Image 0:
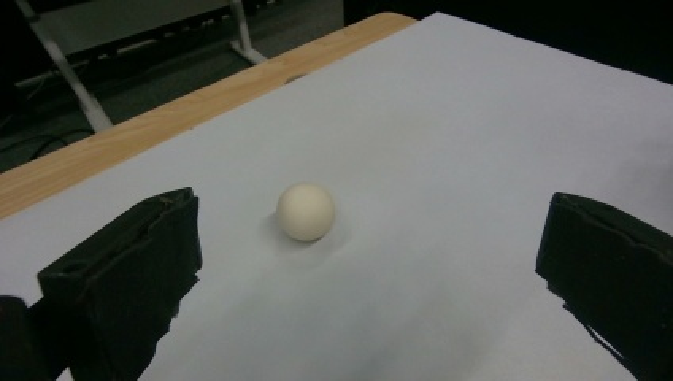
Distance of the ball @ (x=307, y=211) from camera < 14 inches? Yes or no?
yes
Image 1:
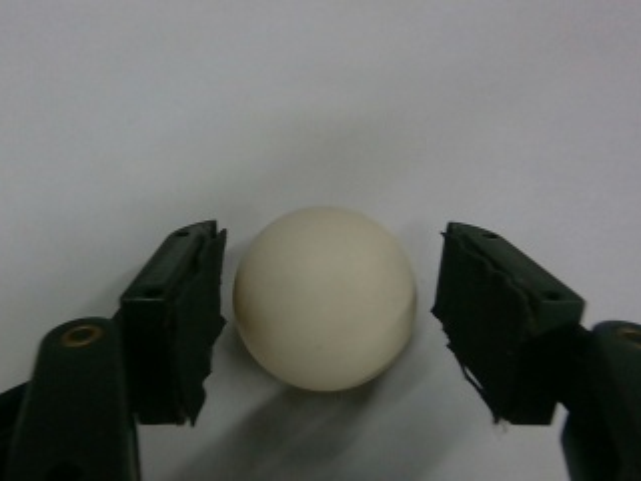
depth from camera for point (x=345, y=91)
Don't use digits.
six inches
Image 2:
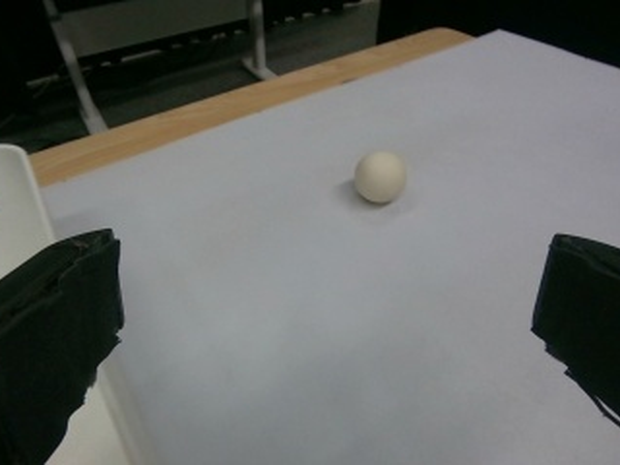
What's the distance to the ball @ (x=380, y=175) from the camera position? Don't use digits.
twelve inches
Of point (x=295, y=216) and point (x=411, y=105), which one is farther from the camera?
point (x=411, y=105)
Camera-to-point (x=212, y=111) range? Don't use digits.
nineteen inches
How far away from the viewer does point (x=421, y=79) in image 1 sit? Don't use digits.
six inches
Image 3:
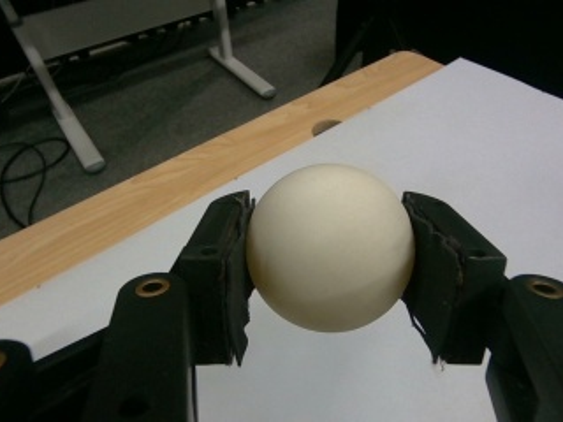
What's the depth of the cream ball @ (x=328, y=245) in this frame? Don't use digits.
three inches
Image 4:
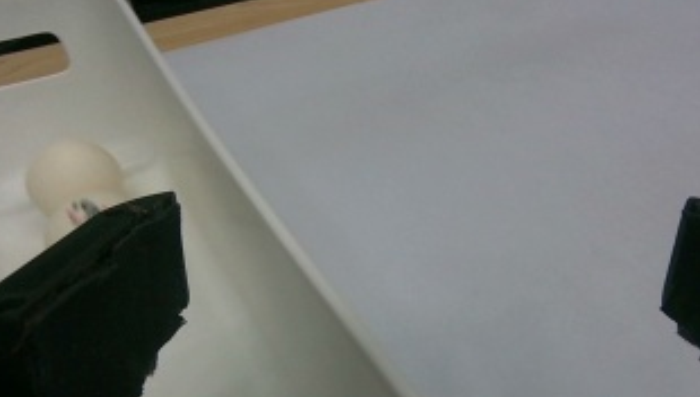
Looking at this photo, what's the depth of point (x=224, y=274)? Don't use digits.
nine inches
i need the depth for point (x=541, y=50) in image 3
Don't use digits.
thirty-four inches
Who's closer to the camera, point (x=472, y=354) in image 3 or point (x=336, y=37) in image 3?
point (x=472, y=354) in image 3
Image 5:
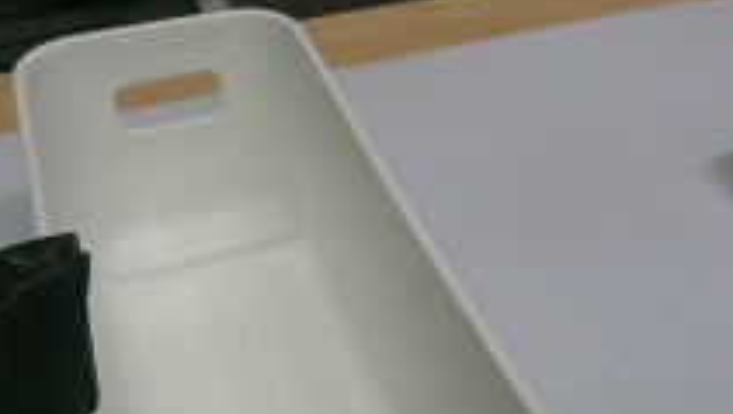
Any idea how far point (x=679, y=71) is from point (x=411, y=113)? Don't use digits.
six inches
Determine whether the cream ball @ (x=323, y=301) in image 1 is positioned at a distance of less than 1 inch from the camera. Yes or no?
no
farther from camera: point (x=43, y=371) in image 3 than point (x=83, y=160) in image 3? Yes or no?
no
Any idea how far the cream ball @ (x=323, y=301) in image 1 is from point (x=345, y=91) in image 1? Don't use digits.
four inches
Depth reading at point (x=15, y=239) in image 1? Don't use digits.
four inches
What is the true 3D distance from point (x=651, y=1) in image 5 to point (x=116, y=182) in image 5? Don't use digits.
sixteen inches
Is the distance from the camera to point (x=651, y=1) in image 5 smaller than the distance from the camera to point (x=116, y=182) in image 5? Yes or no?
no
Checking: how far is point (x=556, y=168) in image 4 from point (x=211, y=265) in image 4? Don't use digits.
eight inches
